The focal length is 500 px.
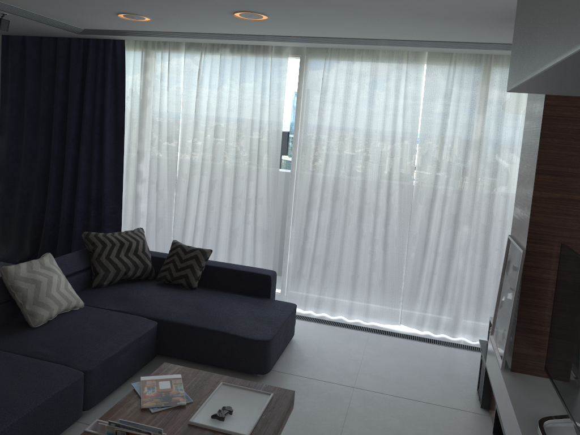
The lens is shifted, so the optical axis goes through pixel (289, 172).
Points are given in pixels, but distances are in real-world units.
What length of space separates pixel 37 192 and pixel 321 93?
11.1ft

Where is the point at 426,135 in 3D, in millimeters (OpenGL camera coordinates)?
(1232, 335, -4507)

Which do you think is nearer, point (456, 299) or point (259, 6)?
point (259, 6)

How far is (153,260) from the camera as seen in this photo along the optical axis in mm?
4631

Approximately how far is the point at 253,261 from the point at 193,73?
2009 millimetres

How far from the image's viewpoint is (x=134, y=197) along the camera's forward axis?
5422 millimetres

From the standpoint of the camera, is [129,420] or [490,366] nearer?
[129,420]

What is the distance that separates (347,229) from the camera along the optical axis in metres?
4.75

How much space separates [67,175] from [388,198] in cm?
344

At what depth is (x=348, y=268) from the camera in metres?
4.81

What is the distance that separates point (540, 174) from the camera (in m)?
2.75

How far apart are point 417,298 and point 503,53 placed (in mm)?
2281

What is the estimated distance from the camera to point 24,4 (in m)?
3.82

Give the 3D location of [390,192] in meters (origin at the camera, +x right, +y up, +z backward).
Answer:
(0.92, -0.18, -4.59)

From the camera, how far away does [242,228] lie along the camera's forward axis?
510 cm

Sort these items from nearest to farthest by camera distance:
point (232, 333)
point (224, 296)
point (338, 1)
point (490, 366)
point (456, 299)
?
point (338, 1), point (490, 366), point (232, 333), point (224, 296), point (456, 299)

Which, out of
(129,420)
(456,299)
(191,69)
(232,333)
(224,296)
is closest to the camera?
(129,420)

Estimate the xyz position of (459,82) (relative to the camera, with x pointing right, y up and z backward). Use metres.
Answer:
(1.49, 0.79, -4.42)

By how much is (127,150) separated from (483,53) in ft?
12.0

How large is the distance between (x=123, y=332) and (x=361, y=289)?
227 centimetres

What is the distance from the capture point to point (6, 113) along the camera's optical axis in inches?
222

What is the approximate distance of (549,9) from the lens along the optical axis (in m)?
0.19
